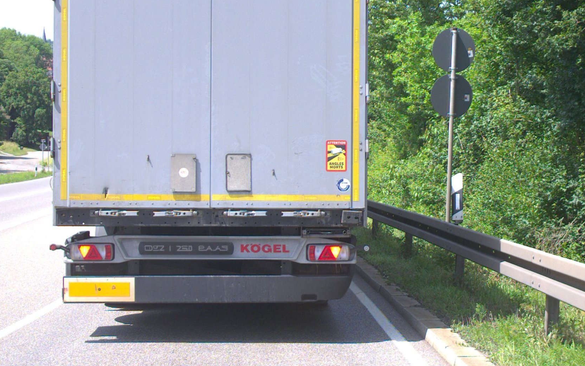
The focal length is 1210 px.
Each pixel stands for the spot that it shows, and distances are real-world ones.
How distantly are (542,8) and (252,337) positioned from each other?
10.4m

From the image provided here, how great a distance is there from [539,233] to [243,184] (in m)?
8.11

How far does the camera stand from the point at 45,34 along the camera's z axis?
9658mm

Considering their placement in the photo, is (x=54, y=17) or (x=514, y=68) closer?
(x=54, y=17)

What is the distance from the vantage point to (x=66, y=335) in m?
10.5

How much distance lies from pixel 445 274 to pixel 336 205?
542 cm

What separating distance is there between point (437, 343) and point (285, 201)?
171 cm

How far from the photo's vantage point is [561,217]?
17.9 meters

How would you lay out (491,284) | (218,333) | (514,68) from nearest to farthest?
1. (218,333)
2. (491,284)
3. (514,68)

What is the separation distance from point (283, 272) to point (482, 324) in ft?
5.92

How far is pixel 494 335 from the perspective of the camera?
9.65 m

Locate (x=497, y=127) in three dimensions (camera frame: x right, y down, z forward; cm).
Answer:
(397, -106, 2348)

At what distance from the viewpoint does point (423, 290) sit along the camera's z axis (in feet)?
43.3

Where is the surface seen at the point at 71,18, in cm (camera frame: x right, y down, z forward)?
(-177, -131, 967)

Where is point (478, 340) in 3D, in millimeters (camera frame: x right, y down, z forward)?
(1471, 1236, 9579)

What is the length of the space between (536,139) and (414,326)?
11.2 metres

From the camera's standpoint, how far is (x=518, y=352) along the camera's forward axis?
28.0ft

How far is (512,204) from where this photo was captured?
17577 millimetres

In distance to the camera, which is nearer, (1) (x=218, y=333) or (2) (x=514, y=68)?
(1) (x=218, y=333)

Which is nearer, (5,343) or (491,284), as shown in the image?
(5,343)

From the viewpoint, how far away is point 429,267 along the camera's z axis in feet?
50.3

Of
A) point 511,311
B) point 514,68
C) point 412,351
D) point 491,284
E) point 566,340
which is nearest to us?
point 566,340

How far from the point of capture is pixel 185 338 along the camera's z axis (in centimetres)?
1032
